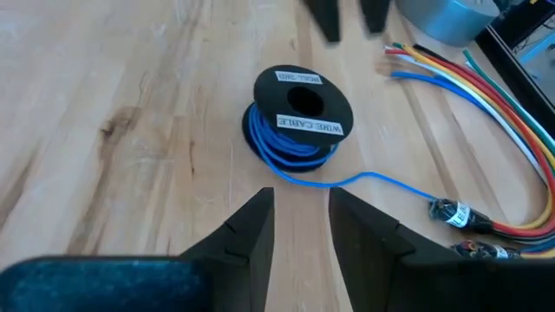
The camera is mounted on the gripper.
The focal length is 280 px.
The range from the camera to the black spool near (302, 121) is 16.7 centimetres.
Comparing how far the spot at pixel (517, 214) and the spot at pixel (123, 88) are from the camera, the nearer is the spot at pixel (123, 88).
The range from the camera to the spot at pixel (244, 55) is 23.7 centimetres.
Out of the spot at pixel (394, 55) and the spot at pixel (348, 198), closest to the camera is the spot at pixel (348, 198).
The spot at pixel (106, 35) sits 20.1 centimetres from the camera.
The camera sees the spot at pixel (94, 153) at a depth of 15.1 centimetres.
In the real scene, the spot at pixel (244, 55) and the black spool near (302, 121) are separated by 10.5 centimetres, point to point.
